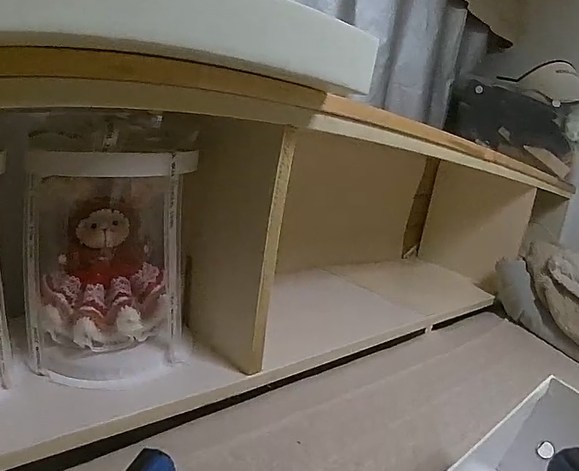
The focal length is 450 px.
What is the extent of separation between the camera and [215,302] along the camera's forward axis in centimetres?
46.7

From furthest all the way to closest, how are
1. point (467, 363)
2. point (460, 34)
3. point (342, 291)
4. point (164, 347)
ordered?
point (460, 34), point (342, 291), point (467, 363), point (164, 347)

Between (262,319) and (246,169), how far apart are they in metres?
0.144

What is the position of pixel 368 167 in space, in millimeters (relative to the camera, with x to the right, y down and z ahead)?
(142, -128, 812)

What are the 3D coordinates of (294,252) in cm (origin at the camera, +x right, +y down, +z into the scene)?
(0.9, 2.9, 76.2)

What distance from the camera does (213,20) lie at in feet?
0.845

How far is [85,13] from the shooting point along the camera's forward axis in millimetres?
211

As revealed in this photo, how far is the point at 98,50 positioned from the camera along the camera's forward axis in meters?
0.245

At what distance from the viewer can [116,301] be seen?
15.81 inches

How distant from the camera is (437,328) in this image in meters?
0.744

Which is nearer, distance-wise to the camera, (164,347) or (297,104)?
(297,104)

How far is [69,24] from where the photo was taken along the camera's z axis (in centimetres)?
20.8

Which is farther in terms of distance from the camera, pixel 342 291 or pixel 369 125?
pixel 342 291

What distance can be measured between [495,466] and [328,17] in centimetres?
39.7

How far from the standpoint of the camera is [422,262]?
0.976m

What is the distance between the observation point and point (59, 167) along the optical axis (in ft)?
1.090

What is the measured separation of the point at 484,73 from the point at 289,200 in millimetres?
728

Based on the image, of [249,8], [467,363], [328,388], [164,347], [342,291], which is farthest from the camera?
[342,291]

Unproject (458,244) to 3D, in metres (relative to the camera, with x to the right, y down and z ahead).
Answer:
(0.375, 0.013, 0.955)

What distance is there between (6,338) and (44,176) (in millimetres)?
147

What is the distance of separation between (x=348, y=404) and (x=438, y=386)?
0.145m

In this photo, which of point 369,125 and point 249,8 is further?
point 369,125

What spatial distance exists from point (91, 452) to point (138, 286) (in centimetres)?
16.5
